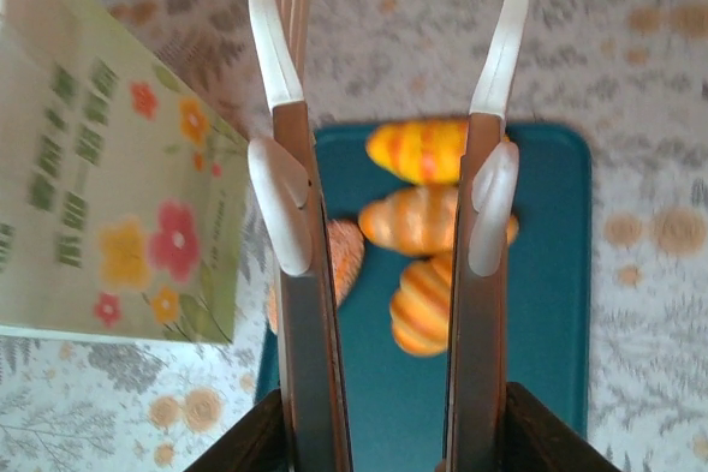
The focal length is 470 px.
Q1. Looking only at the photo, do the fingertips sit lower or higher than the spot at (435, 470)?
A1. The fingertips are higher in the photo.

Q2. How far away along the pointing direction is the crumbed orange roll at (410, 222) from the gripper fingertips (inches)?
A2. It's 11.0 inches.

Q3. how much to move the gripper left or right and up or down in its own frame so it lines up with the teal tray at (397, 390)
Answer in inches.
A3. Aligning the claw with the teal tray at (397, 390) in the gripper's own frame takes 0.2 inches to the right and 8.1 inches down.

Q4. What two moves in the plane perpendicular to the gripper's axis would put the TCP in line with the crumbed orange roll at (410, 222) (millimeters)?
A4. Aligning the claw with the crumbed orange roll at (410, 222) in gripper coordinates takes 16 millimeters to the right and 80 millimeters down.

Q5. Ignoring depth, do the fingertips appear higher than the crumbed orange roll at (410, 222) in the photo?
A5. No.

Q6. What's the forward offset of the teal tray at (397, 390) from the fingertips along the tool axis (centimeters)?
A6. Looks like 22.3 centimeters.

